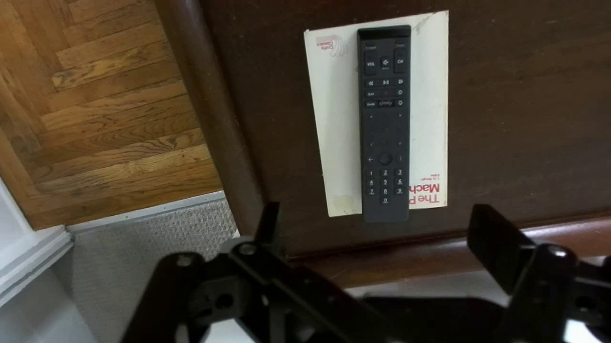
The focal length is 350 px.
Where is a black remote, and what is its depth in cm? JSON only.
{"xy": [384, 42], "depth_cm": 29.7}
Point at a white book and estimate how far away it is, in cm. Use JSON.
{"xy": [331, 50], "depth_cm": 31.8}
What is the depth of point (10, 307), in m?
1.207
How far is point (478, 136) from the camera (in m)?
0.342
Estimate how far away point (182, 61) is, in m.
0.318
